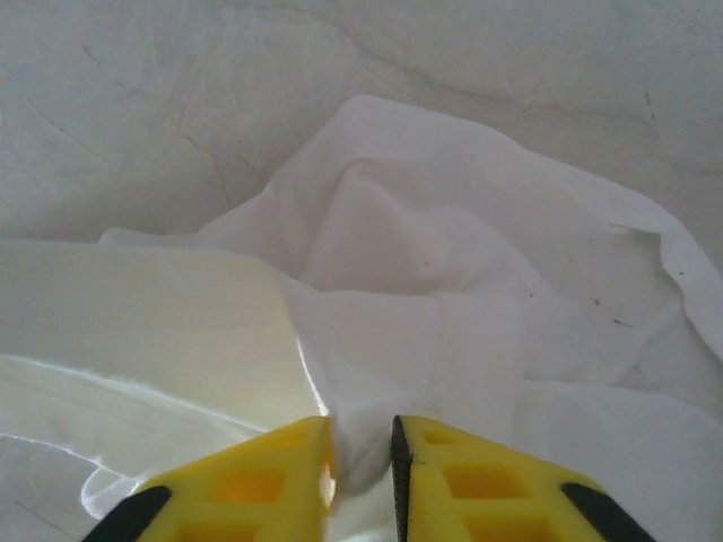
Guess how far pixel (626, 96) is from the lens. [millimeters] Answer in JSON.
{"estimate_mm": 253}
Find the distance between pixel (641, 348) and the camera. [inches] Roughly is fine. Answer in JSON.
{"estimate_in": 9}
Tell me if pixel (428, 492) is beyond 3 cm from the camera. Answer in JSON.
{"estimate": true}
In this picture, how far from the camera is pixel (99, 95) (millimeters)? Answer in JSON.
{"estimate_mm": 298}
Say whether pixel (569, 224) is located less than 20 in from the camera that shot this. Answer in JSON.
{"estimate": true}
